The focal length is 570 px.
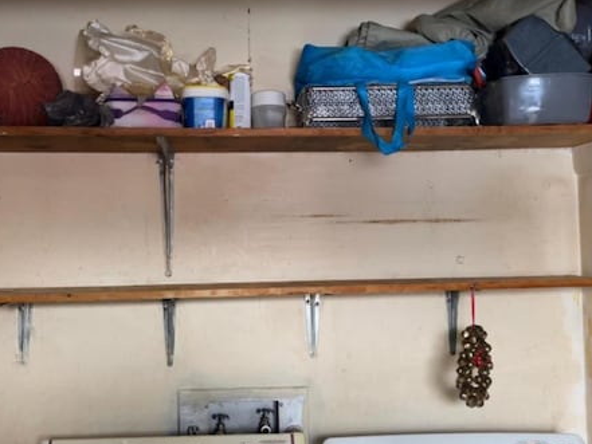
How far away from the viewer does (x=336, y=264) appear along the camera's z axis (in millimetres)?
1669

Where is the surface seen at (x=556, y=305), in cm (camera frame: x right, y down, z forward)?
(76, 25, 173)

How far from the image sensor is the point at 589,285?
1.53m

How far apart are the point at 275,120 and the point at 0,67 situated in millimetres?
701

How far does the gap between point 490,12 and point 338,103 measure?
487 millimetres

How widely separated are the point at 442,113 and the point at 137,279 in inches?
36.7

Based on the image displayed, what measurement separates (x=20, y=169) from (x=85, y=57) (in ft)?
1.22

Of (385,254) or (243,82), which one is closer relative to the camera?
(243,82)

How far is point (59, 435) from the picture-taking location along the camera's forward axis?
154 cm

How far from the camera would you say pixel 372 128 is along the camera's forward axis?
1379 mm

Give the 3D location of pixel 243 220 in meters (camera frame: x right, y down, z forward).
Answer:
(-0.15, 0.00, 1.64)

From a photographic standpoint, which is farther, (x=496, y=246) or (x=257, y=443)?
(x=496, y=246)

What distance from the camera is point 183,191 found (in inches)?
63.3

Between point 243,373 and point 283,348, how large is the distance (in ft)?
0.45

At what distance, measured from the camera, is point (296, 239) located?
166 cm

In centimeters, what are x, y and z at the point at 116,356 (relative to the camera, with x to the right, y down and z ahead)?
(-51, 38, 157)

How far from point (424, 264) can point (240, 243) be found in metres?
0.54

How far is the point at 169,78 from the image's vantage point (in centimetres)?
148

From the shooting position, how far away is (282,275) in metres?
1.65

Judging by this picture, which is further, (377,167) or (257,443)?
(377,167)

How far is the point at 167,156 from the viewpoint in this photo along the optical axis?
1.56 metres
